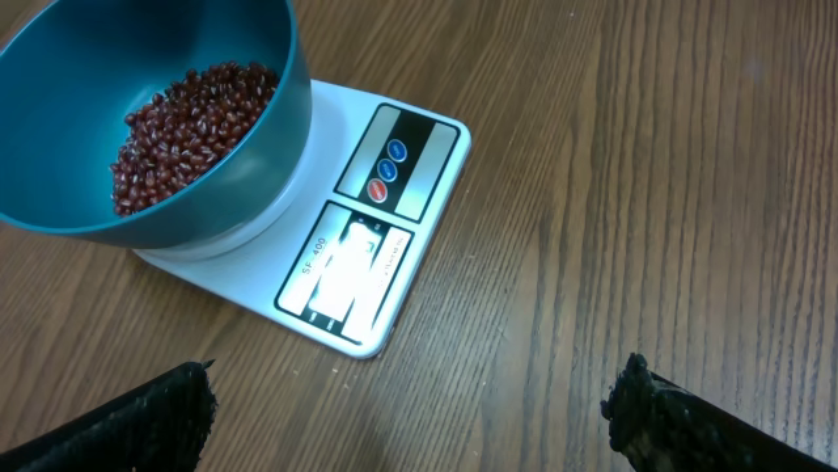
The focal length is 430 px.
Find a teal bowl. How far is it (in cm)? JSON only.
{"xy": [100, 53], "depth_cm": 25.0}
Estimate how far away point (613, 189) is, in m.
0.24
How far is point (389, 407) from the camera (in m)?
0.22
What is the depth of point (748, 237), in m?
0.22
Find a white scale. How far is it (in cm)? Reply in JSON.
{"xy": [316, 264], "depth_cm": 23.6}
